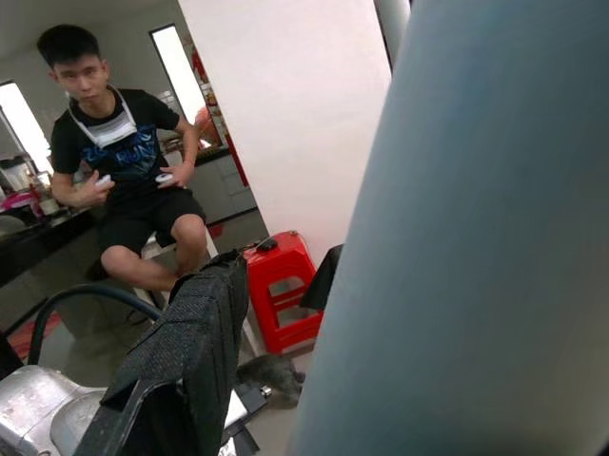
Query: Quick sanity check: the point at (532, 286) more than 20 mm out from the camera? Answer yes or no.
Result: yes
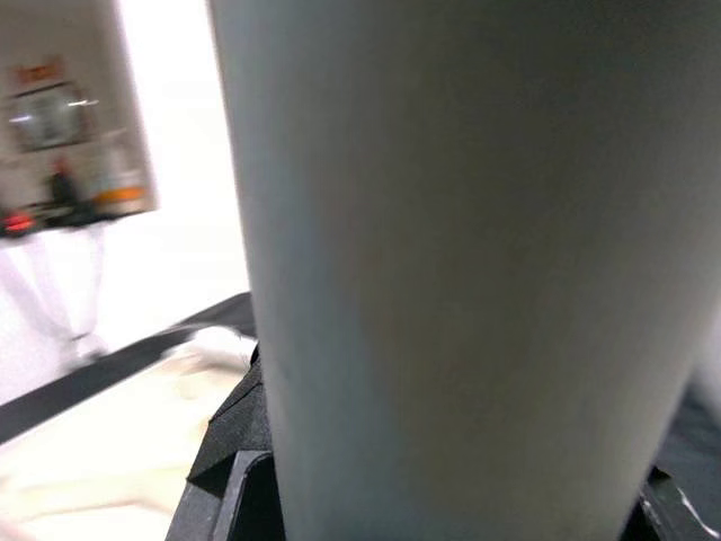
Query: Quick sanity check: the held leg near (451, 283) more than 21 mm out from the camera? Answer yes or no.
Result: yes
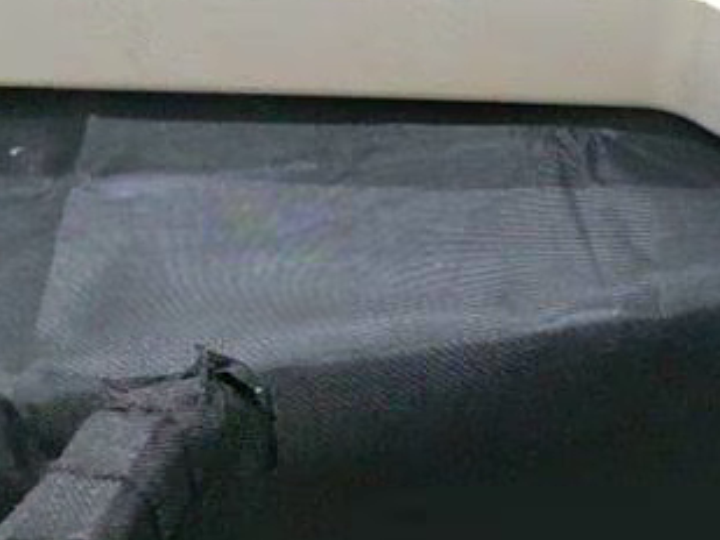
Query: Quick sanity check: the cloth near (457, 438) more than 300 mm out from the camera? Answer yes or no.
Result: no
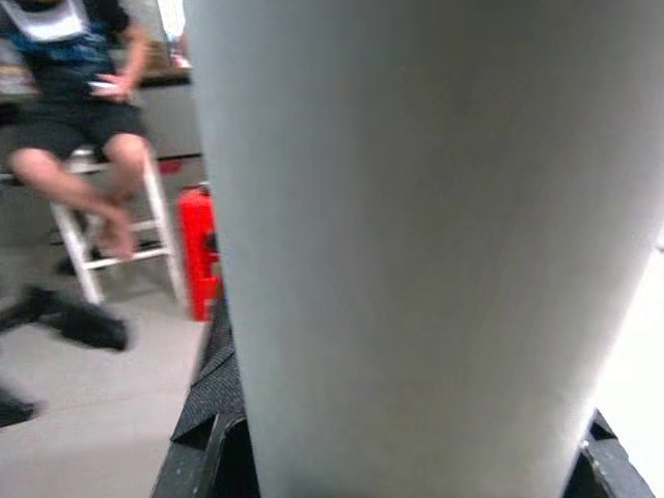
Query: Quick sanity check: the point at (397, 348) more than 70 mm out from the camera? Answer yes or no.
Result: no
